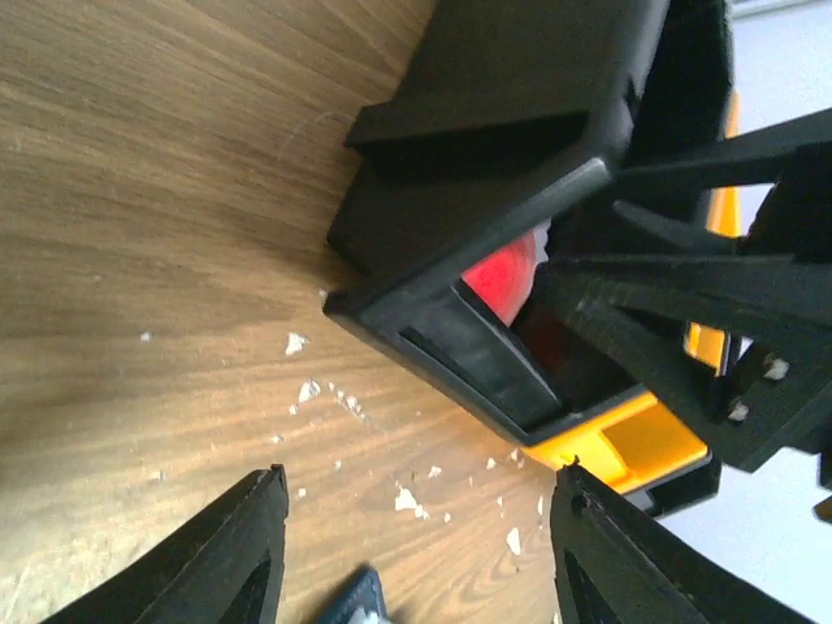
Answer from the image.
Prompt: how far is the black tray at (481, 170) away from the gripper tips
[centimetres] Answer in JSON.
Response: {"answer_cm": 7.2}

